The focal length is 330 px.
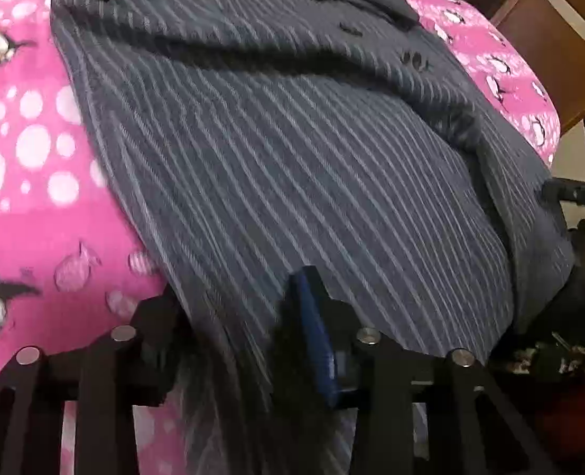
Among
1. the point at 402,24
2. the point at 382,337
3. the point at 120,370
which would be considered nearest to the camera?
the point at 120,370

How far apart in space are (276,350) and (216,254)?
0.133 feet

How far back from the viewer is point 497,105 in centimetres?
36.8

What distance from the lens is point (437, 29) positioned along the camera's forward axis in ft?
1.366

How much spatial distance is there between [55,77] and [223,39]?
0.290 feet

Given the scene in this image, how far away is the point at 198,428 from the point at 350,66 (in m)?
0.194

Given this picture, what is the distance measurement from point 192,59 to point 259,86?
38 millimetres

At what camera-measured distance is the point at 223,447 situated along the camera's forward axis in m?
0.092

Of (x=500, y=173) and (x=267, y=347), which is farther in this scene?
(x=500, y=173)

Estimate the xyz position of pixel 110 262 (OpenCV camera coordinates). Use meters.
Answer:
(-0.063, 0.010, 0.101)

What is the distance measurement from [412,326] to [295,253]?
0.216 feet

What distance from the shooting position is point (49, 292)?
86 mm

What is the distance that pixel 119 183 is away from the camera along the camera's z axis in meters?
0.107

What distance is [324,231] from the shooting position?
0.134m

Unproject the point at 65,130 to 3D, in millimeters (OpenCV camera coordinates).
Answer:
(-95, -44, 108)

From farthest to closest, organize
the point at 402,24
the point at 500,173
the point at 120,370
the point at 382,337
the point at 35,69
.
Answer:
the point at 402,24
the point at 500,173
the point at 35,69
the point at 382,337
the point at 120,370

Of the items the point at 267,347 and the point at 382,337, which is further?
the point at 267,347

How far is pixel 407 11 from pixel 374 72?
0.247 meters

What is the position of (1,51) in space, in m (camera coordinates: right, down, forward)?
(-0.155, -0.097, 0.100)

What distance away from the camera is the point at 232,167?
0.127m

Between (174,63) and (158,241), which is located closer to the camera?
(158,241)

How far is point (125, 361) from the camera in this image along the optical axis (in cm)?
7.0

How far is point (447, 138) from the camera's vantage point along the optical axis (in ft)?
0.654
